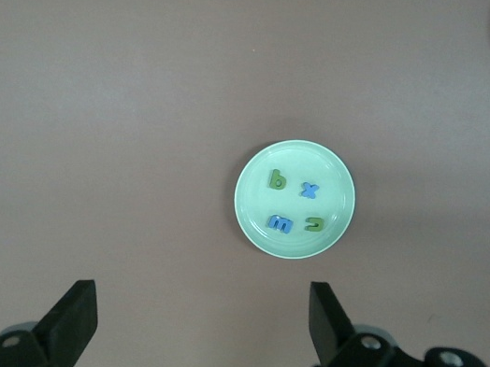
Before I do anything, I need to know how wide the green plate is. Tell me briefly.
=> I'd say 7.8 inches.
